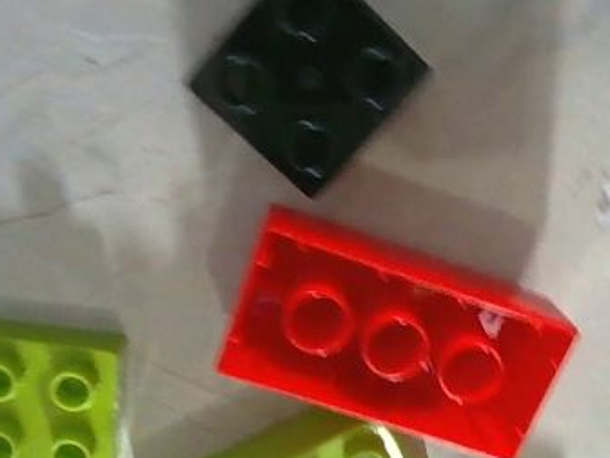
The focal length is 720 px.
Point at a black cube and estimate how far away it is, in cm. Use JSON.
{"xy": [313, 71], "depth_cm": 12.3}
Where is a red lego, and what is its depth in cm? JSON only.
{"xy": [353, 324], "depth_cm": 14.3}
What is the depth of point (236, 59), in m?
0.12
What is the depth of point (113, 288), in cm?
15.7
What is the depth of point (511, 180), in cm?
15.0
